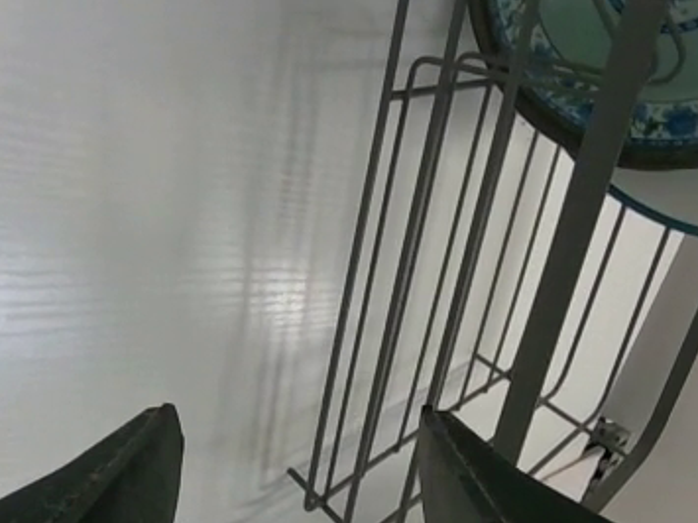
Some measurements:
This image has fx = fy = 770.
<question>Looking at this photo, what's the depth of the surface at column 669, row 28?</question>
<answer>The surface at column 669, row 28 lies at roughly 0.308 m from the camera.</answer>
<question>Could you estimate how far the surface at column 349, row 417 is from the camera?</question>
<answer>The image puts the surface at column 349, row 417 at a depth of 0.388 m.</answer>
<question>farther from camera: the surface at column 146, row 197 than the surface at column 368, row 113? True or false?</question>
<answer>false</answer>
